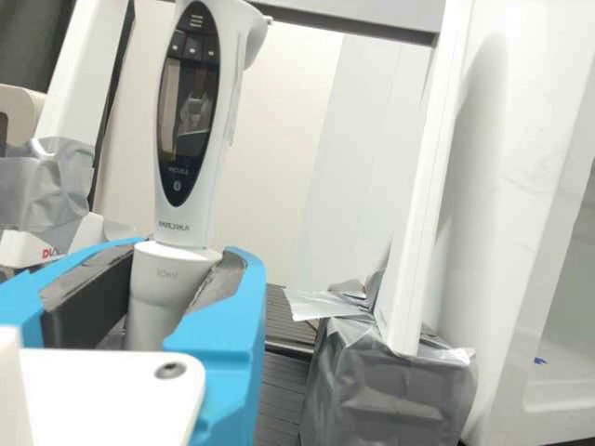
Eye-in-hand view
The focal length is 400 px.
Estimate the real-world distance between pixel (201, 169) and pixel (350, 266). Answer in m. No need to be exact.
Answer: 0.35
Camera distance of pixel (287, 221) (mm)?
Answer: 1101
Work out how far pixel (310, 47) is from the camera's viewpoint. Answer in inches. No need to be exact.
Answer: 42
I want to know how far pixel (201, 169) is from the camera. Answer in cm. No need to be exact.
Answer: 12
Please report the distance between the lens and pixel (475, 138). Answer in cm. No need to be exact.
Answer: 33
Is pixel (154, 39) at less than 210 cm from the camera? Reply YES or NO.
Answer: YES.
